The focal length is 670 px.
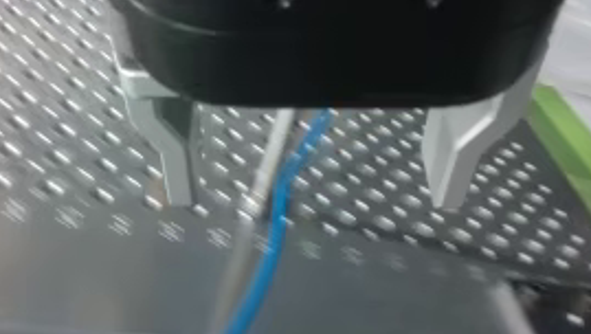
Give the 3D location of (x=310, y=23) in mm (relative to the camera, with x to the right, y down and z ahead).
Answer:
(2, -18, 83)

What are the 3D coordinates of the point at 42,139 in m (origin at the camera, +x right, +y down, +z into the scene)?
(-0.112, -0.012, 0.291)

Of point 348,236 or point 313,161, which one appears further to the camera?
point 313,161

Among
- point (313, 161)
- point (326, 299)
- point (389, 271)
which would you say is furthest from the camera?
point (313, 161)

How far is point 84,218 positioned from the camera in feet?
0.858

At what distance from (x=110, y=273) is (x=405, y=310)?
0.389 feet

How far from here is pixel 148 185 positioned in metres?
0.288

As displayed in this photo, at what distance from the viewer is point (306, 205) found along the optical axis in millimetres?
310

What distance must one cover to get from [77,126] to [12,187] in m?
0.052

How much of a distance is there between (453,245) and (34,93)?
21.2 cm

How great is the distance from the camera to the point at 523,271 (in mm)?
321

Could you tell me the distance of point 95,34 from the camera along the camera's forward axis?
0.373 m

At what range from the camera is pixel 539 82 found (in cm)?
51.0

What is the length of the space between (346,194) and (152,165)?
9.4cm

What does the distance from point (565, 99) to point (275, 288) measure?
1.067ft

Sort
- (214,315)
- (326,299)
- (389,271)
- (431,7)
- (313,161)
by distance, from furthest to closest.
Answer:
(313,161), (389,271), (326,299), (214,315), (431,7)

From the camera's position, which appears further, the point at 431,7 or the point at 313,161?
the point at 313,161

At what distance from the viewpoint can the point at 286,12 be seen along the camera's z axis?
8.1 cm

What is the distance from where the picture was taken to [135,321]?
0.231 m

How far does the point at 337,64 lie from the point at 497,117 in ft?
0.232

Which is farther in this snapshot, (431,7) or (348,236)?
(348,236)

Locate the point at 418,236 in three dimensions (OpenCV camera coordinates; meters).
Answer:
(0.058, 0.033, 0.318)

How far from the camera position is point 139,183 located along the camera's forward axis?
28.7cm
